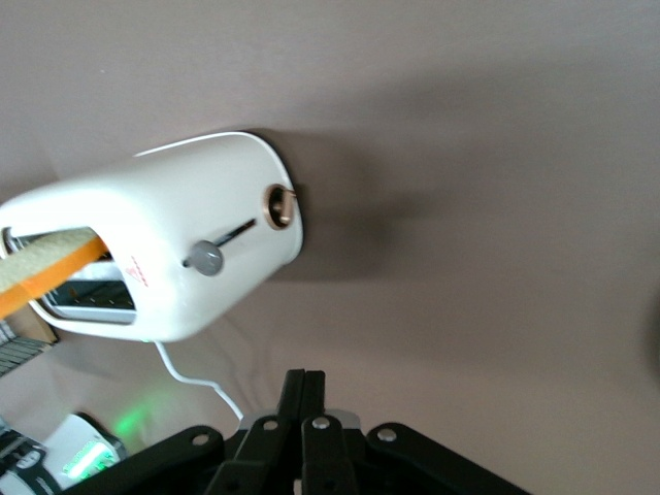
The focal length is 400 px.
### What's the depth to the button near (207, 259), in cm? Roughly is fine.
25 centimetres or so.

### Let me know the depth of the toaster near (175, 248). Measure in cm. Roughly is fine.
It's 25 centimetres away.

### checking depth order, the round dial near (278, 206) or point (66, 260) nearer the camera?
Point (66, 260) sits closer.

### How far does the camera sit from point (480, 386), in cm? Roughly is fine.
Roughly 37 centimetres from the viewpoint.

